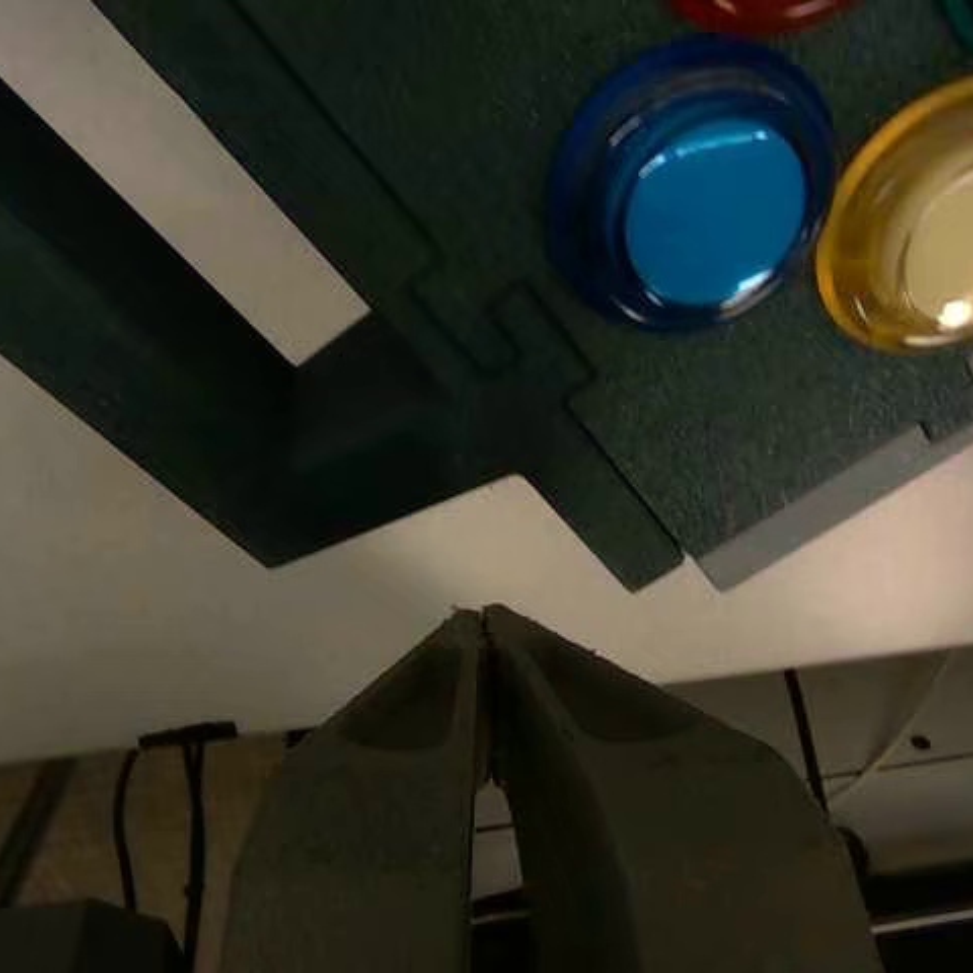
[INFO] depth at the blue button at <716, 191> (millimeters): 96
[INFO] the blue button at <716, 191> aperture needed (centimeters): 2.1
